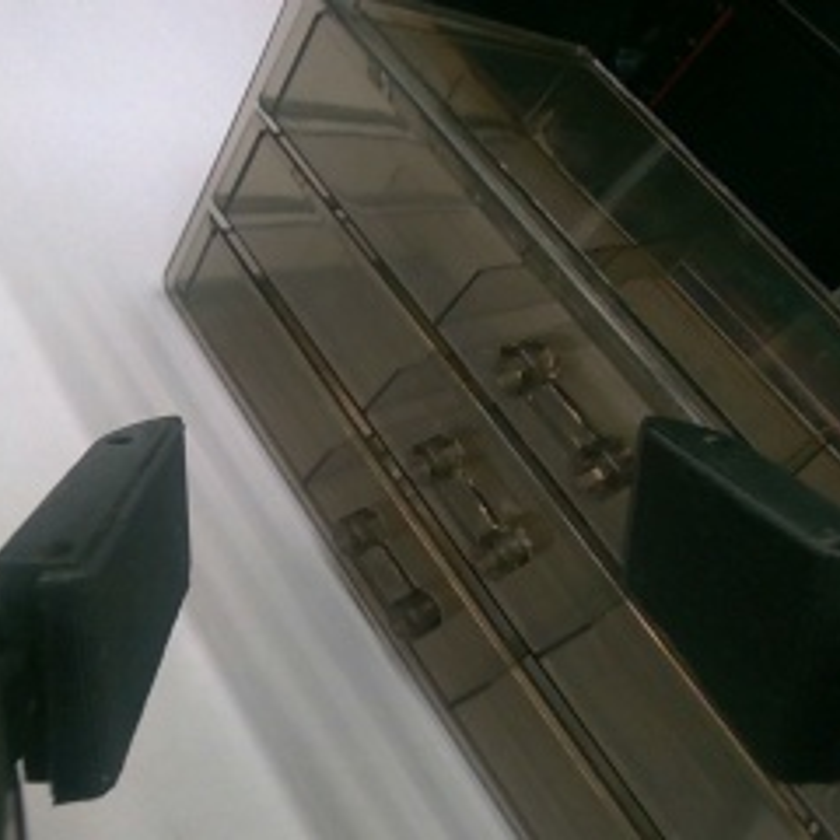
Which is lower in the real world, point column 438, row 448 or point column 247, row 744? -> point column 247, row 744
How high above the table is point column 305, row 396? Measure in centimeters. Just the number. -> 2.5
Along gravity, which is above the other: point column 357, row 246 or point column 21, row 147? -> point column 357, row 246
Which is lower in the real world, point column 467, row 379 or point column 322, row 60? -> point column 467, row 379
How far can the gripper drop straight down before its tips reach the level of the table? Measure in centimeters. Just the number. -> 8.9
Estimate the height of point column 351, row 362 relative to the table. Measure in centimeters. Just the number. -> 4.6
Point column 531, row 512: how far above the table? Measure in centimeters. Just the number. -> 6.2
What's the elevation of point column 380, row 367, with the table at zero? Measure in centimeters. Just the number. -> 5.2
